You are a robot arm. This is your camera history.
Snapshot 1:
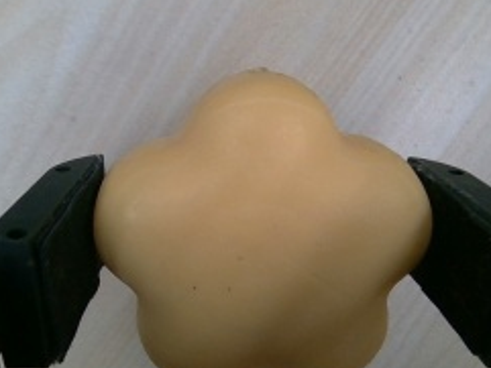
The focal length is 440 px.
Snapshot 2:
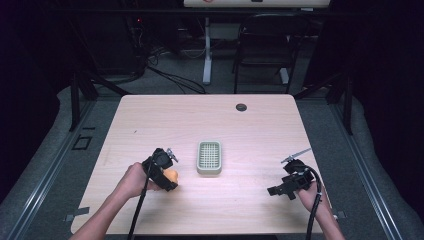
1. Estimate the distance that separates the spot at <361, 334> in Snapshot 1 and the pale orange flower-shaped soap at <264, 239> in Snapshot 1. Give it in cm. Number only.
2.6
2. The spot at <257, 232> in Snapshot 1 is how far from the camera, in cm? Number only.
6.9
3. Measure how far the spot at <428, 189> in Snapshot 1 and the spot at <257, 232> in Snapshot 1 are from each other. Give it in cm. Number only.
4.2
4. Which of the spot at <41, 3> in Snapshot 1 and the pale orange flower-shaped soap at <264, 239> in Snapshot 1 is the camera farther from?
spot at <41, 3> in Snapshot 1
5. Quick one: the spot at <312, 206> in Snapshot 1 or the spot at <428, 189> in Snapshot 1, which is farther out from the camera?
spot at <428, 189> in Snapshot 1
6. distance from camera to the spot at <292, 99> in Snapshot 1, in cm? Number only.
7.1
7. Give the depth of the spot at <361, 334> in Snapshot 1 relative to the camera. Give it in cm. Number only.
7.8
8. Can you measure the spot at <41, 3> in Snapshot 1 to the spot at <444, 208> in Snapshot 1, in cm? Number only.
13.7
